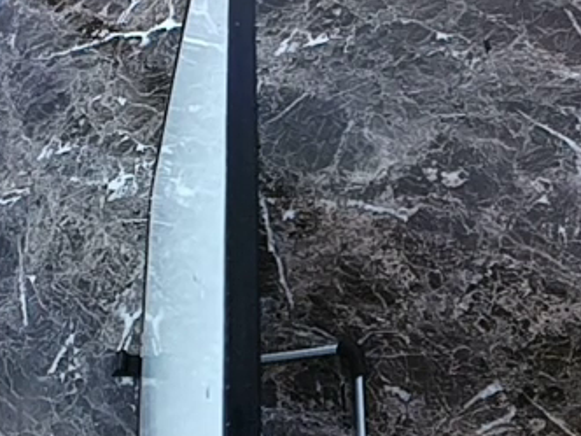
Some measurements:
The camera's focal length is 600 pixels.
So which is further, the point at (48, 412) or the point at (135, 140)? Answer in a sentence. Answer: From the camera's viewpoint, the farther of the point at (48, 412) and the point at (135, 140) is the point at (135, 140).
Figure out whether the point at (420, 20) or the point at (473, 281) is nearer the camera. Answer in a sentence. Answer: Of the point at (473, 281) and the point at (420, 20), the lower depth value goes to the point at (473, 281).
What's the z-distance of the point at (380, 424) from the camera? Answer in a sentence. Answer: Relative to the camera, the point at (380, 424) sits at a depth of 31.7 centimeters.
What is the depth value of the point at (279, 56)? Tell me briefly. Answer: The depth of the point at (279, 56) is 45.2 centimeters.
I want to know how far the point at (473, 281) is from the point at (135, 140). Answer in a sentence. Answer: The distance from the point at (473, 281) to the point at (135, 140) is 29.6 centimeters.
